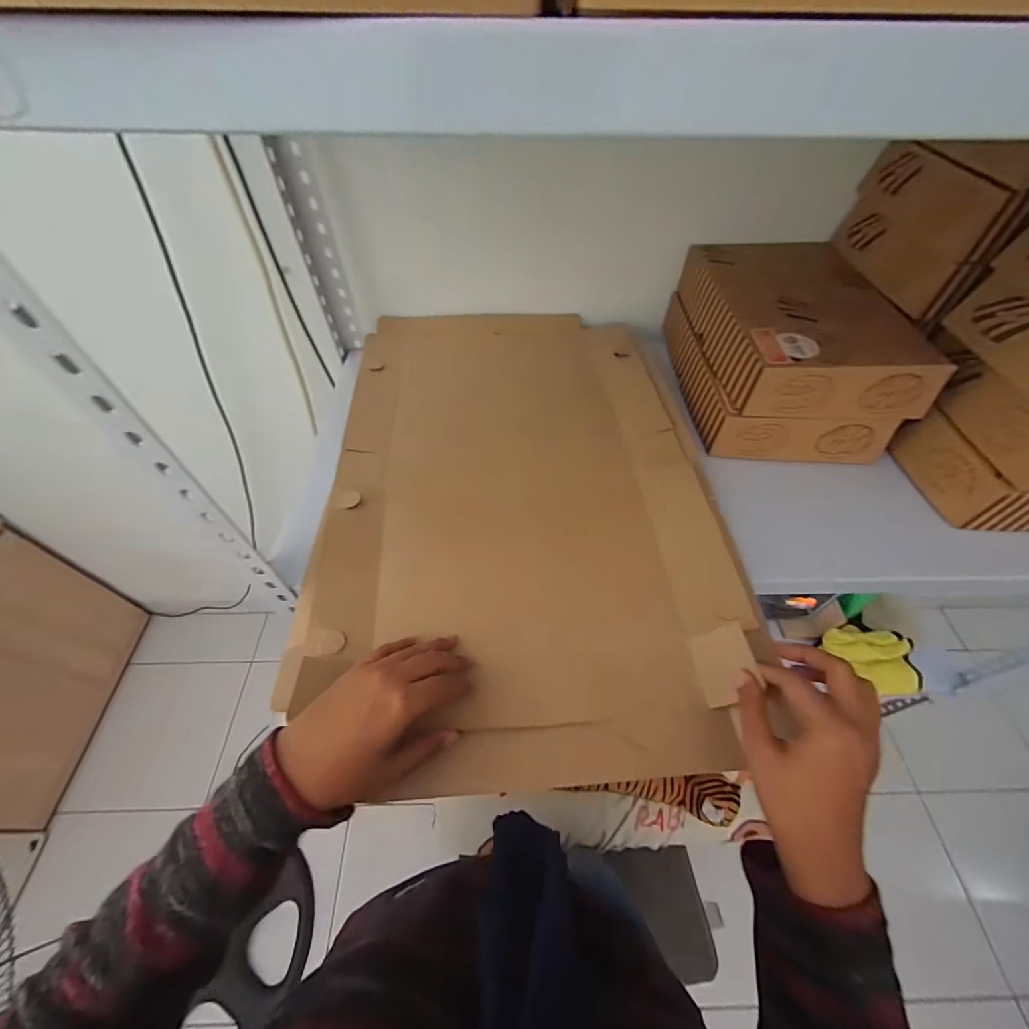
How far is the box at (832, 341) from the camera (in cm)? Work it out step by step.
Opposite edges: (707, 362), (954, 367)
Physical size ≈ 28.8 cm
Apparent size = √((954 − 707)² + (367 − 362)²) = 247 px
Focal length ≈ 440 px
Distance from the camera = focal length × physical size ÷ apparent size = 440 × 28.8 ÷ 247 = 51.3 cm
